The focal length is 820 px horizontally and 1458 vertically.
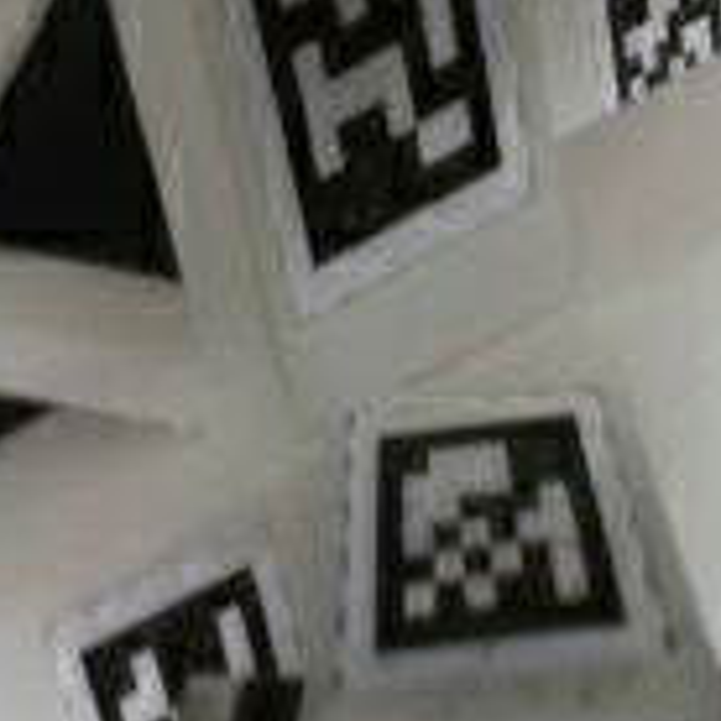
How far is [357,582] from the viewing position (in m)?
0.066

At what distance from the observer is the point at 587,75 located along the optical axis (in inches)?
5.65

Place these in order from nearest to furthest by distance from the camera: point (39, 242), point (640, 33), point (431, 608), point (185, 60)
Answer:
point (431, 608)
point (185, 60)
point (640, 33)
point (39, 242)

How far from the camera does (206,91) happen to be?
87 mm

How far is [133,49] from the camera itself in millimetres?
87

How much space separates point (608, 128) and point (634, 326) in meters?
0.026

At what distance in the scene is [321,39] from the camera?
0.078m

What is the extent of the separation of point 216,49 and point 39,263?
1.36 inches

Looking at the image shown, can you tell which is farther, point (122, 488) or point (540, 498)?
point (122, 488)

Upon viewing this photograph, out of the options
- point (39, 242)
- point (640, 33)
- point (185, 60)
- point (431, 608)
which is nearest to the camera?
point (431, 608)

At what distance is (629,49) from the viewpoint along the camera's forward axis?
14.2 cm

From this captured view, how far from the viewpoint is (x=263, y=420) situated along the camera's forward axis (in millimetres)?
93

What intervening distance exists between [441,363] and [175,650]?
35mm

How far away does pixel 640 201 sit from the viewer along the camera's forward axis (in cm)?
9.0

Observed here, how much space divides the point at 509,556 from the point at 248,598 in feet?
0.116

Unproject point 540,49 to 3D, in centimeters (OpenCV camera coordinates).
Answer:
(1.7, -1.7, 7.7)

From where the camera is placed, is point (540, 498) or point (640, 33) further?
point (640, 33)

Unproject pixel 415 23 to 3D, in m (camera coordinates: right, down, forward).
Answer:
(0.005, -0.018, 0.077)

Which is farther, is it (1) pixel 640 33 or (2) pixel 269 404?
(1) pixel 640 33

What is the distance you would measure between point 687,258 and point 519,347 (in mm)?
18

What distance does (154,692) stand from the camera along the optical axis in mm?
95

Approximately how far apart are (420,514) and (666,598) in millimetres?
21

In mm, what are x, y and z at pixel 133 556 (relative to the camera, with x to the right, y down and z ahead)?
(-24, 12, 92)
